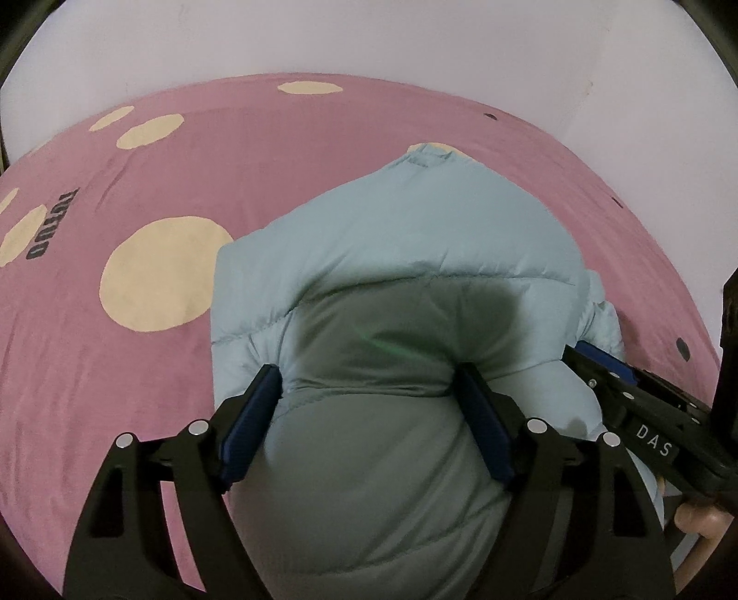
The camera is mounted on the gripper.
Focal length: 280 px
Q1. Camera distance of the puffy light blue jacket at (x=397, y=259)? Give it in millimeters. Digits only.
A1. 103

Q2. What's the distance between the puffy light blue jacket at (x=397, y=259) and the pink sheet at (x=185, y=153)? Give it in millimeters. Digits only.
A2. 248

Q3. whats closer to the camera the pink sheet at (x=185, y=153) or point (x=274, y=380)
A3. point (x=274, y=380)

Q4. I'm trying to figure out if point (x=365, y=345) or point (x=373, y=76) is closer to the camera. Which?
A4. point (x=365, y=345)

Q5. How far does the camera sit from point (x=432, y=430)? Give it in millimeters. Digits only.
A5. 84

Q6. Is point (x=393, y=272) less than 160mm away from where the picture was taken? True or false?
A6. true

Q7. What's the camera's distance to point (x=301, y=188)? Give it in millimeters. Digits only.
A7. 186

